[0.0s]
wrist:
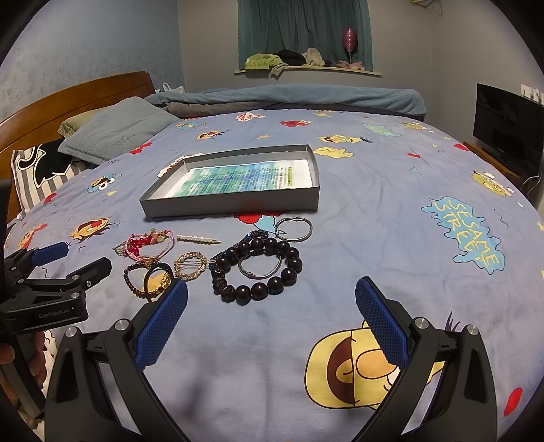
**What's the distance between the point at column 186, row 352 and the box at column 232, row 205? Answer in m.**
0.203

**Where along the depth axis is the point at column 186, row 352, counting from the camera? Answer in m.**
0.145

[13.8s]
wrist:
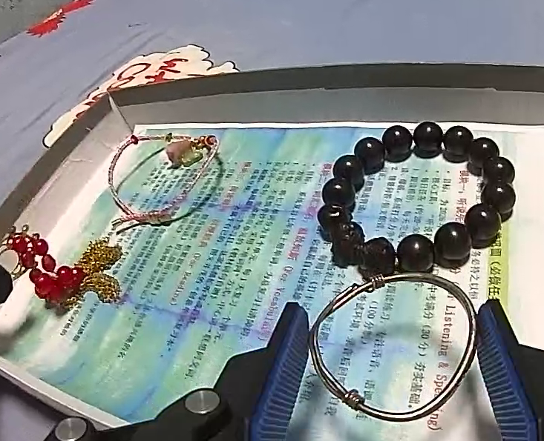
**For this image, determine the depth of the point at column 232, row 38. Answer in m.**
0.383

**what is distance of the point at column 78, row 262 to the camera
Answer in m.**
0.229

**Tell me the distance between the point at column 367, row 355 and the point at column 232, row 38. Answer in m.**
0.319

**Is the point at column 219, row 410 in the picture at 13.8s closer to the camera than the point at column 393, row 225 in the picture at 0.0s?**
Yes.

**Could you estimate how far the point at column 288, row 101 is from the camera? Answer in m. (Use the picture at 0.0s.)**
1.063

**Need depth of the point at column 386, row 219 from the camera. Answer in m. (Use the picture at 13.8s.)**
0.187

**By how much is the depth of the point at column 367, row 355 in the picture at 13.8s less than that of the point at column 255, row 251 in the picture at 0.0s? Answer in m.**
0.083

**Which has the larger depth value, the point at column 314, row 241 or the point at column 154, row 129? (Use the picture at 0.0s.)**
point at column 154, row 129

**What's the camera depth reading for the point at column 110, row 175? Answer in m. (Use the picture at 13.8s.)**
0.279

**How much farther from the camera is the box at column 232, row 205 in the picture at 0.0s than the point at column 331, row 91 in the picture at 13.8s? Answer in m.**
0.061

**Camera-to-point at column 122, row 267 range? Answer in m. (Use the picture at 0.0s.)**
0.229

